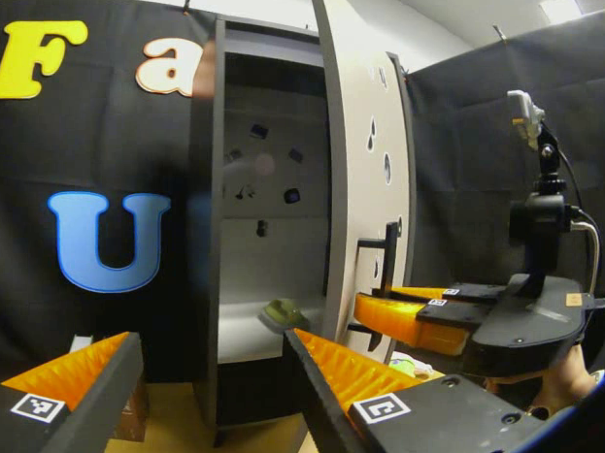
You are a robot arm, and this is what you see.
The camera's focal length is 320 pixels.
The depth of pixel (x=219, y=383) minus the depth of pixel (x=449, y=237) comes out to -508 mm.
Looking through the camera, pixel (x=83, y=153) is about 615 mm away.
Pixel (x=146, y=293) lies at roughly 733 mm from the camera.
